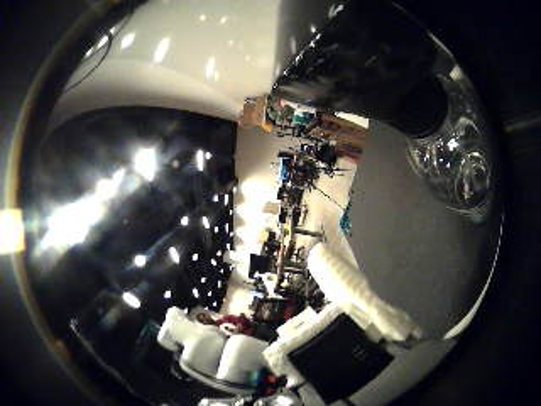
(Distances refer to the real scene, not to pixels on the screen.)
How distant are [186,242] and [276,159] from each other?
4961 millimetres

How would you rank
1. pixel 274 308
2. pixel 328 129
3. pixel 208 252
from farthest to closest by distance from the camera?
1. pixel 208 252
2. pixel 274 308
3. pixel 328 129

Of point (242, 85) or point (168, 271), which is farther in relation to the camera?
point (168, 271)

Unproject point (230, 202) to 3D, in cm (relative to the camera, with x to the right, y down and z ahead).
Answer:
(-201.1, 12.1, 672.1)

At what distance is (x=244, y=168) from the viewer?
631.9cm

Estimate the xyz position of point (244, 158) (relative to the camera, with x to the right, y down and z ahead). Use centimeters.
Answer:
(-120.1, -209.6, 619.3)

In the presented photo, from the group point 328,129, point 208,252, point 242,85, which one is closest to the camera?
point 328,129

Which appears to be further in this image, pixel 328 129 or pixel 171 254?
pixel 171 254

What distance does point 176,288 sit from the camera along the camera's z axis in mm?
3376

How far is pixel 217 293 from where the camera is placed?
609.3cm

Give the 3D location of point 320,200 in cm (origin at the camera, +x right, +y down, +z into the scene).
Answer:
(130.5, 1.4, 307.2)

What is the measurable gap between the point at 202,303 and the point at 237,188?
6.326 metres

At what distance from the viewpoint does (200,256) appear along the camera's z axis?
4.777 metres

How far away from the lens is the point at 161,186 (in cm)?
278.4

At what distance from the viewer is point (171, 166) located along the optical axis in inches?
118.10

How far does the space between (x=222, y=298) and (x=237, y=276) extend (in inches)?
74.00

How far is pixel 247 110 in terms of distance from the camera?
5.952 ft

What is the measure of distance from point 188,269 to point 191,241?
1208 mm

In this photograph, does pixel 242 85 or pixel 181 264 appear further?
pixel 181 264

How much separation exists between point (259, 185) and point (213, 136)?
3008mm

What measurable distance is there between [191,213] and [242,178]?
3.155 m

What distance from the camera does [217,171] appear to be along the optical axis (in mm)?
5188

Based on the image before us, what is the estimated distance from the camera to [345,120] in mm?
798
